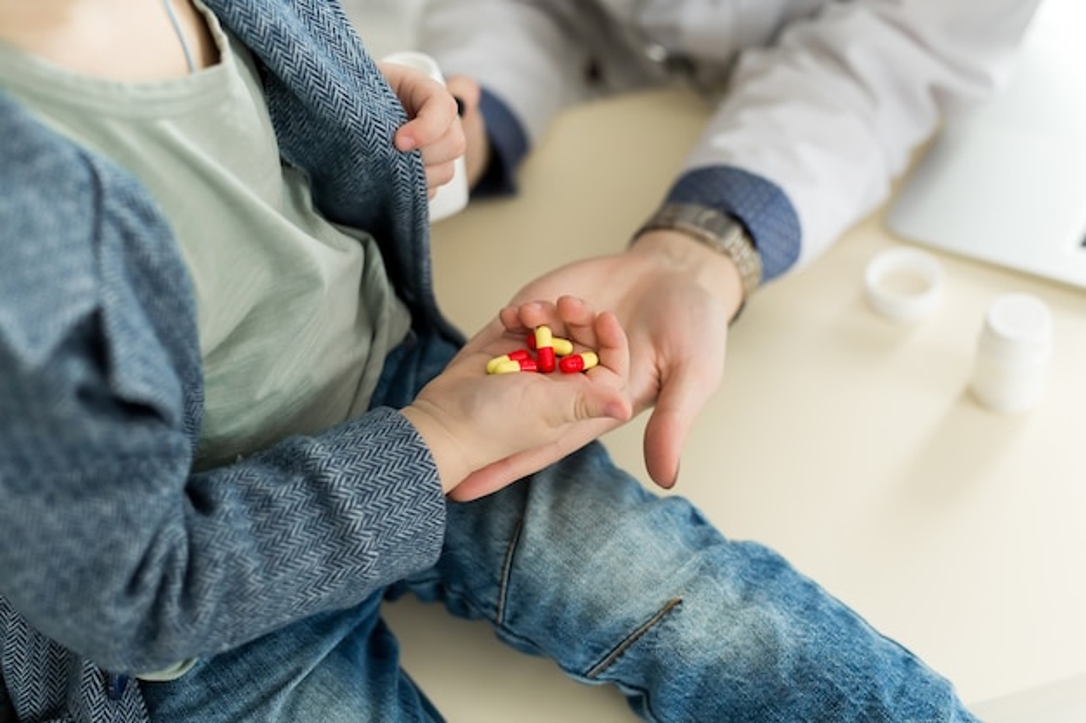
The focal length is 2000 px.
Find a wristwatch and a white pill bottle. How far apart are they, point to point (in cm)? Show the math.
Wristwatch: pixel (712, 236), depth ≈ 104.5 cm
White pill bottle: pixel (460, 177), depth ≈ 105.1 cm
Difference across the image ≈ 13.6 cm
Depth difference = 105.1 − 104.5 = 0.6 cm
Straight-line distance = √(difference across the image² + depth difference²) = √(13.6² + 0.6²) = 13.6 cm
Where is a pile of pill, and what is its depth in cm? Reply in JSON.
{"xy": [543, 356], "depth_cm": 90.3}
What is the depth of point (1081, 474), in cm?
100.5
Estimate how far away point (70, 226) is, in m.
0.756
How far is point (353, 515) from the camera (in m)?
0.846
